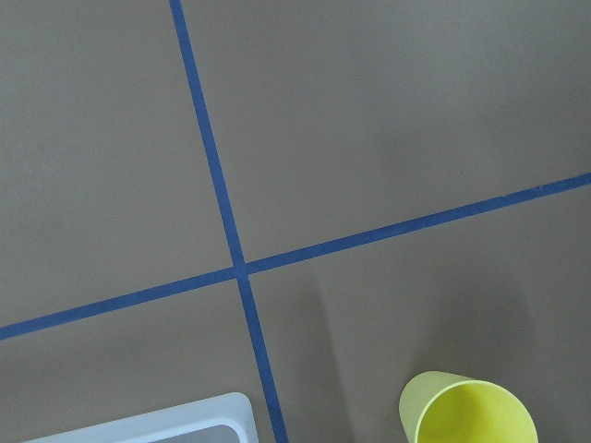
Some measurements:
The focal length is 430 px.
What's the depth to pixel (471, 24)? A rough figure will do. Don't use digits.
Fifteen inches
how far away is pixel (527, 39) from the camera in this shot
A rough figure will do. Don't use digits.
Fifteen inches
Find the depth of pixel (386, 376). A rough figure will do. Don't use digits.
Fourteen inches
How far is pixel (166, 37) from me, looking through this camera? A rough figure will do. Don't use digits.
Fifteen inches
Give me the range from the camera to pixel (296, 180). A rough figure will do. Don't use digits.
Fourteen inches
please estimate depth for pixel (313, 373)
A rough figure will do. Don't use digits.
Fourteen inches
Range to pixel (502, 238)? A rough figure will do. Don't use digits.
Fourteen inches
